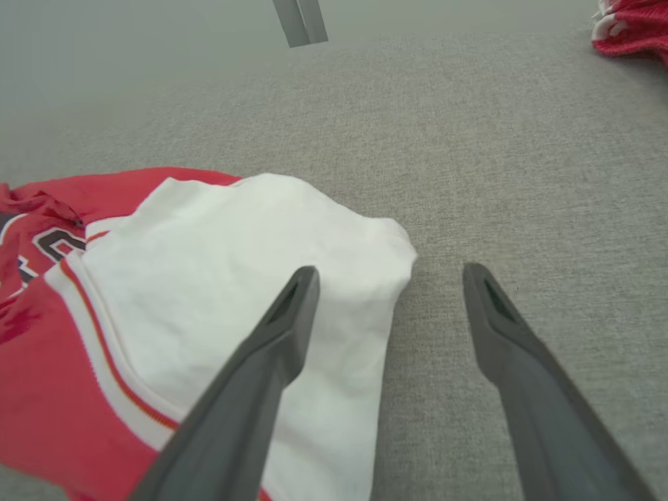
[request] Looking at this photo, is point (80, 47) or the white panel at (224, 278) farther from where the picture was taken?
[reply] Point (80, 47)
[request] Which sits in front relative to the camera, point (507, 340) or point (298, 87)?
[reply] Point (507, 340)
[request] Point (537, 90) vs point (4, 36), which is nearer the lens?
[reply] Point (537, 90)
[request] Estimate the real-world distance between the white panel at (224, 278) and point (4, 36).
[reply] Around 36.9in
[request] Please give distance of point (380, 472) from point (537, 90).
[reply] Around 8.7in
